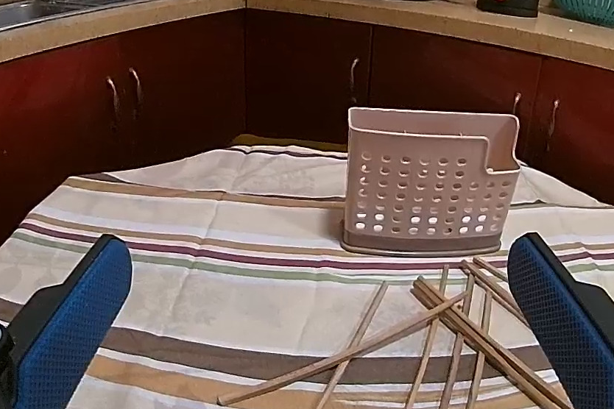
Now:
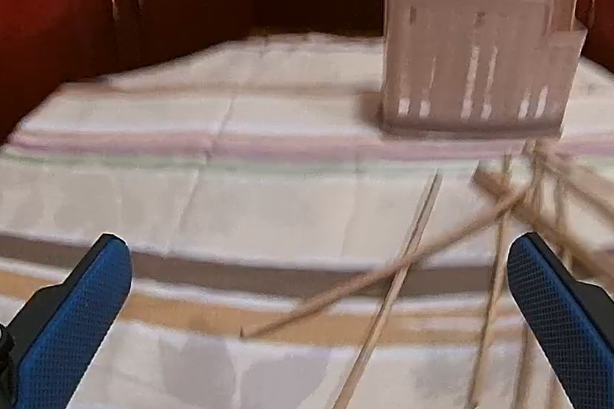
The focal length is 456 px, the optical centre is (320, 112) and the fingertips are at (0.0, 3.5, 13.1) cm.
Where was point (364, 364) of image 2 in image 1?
out of view
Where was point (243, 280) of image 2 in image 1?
[221, 361]
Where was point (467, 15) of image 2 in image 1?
[416, 151]
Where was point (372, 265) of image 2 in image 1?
[322, 356]
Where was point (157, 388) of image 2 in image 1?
out of view
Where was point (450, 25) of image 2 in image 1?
[402, 159]
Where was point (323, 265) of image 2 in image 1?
[283, 354]
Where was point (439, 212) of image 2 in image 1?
[380, 315]
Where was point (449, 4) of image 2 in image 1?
[401, 141]
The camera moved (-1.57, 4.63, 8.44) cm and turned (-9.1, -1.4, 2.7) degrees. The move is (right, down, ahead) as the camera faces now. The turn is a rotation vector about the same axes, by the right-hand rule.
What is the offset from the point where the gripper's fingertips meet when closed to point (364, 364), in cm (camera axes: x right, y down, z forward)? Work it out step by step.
In image 1: out of view, so can't triangulate
Depth by eye ≈ 22.5 cm
Right of the camera ≈ 2.4 cm
Down from the camera ≈ 14.0 cm
Offset = (right, down, depth) - fingertips = (2.4, 14.0, 22.5) - (0.0, 3.5, 13.1) = (2.4, 10.5, 9.4) cm
Is that point where the fingertips would close? no
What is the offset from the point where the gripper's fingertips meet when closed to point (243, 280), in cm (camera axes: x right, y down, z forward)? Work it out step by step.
In image 1: (221, 361)
Lens distortion: too large to triangulate
Depth by eye ≈ 27.9 cm
Right of the camera ≈ -5.0 cm
Down from the camera ≈ 10.9 cm
Offset = (right, down, depth) - fingertips = (-5.0, 10.9, 27.9) - (0.0, 3.5, 13.1) = (-5.0, 7.4, 14.8) cm
Is that point where the fingertips would close? no
